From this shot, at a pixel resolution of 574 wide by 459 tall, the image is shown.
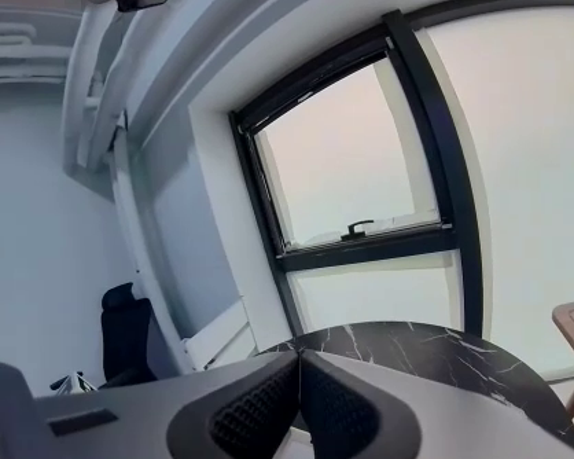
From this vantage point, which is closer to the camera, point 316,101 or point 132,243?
point 316,101

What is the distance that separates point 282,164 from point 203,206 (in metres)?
0.467

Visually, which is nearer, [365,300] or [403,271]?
[403,271]

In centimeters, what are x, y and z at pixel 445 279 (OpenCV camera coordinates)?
(67.1, 19.8, 71.9)

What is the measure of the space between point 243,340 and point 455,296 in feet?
3.051

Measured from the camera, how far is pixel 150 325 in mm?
1144

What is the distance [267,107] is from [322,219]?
0.636 metres

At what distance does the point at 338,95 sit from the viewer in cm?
87.1

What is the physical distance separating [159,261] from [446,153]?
5.862 feet

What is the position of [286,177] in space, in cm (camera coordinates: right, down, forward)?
(-0.5, -28.0, 112.5)

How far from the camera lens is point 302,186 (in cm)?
107.5

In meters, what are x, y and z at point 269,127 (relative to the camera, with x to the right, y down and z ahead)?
(-0.100, -0.572, 1.120)

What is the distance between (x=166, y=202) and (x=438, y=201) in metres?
1.431

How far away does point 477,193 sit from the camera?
597 millimetres

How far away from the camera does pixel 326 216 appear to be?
3.379 feet

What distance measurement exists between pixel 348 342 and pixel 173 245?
1.211m

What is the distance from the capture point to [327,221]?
1.029 m

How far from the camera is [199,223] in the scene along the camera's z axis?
1023 mm

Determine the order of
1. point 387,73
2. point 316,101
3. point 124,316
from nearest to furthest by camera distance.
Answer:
point 387,73, point 316,101, point 124,316

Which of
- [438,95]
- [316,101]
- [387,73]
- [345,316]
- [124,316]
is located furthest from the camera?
[124,316]

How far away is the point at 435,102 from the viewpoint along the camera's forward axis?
57.4cm

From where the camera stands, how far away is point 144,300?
118.5 centimetres

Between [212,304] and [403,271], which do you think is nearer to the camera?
[403,271]
